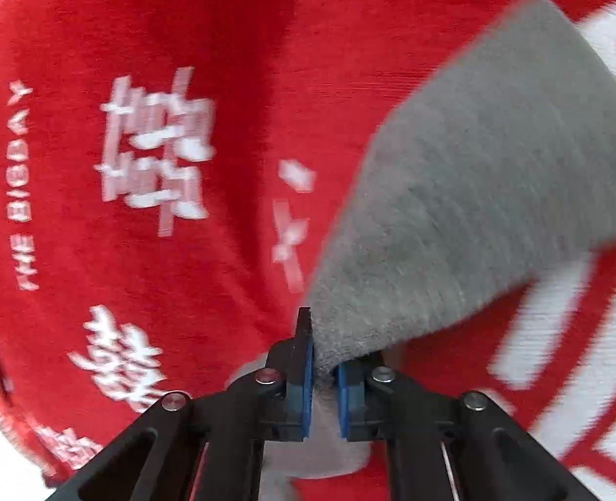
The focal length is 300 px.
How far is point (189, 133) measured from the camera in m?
0.293

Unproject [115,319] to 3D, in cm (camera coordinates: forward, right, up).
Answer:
(38.2, -29.4, -10.7)

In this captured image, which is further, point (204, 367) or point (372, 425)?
point (204, 367)

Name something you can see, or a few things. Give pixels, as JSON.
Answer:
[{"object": "red blanket", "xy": [132, 52]}]

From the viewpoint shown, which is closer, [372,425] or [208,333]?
[372,425]

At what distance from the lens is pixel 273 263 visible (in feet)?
1.046

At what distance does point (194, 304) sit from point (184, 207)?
0.138 metres

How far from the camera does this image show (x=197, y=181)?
0.318m

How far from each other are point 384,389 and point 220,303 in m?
0.332

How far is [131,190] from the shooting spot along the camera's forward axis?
31.4cm

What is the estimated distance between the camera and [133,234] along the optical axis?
341 millimetres

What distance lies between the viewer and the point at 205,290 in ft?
1.250

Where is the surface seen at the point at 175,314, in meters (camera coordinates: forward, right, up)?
(0.394, -0.189, -0.092)

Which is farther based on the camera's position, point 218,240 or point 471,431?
point 218,240

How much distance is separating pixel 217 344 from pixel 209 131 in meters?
0.286

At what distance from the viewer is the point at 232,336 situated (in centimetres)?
39.8

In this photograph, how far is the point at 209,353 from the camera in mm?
411

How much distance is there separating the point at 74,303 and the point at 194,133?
0.334 metres
